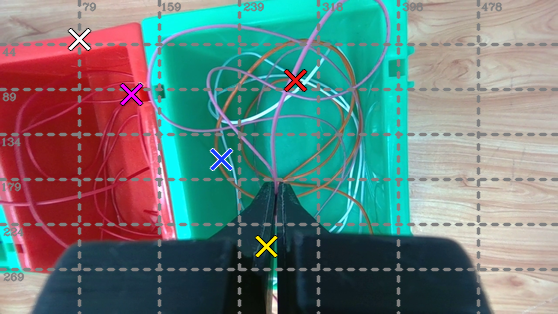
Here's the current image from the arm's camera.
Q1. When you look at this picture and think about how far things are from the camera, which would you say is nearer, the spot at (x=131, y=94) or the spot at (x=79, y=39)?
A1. The spot at (x=79, y=39).

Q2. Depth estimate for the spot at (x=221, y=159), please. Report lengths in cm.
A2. 18.8 centimeters.

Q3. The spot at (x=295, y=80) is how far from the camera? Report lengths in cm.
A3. 19.6 centimeters.

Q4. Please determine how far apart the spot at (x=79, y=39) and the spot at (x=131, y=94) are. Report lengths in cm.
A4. 8.5 centimeters.

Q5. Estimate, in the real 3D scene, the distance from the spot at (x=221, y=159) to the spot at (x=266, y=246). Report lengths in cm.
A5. 12.4 centimeters.

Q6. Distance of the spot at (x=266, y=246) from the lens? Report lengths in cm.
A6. 7.1 centimeters.

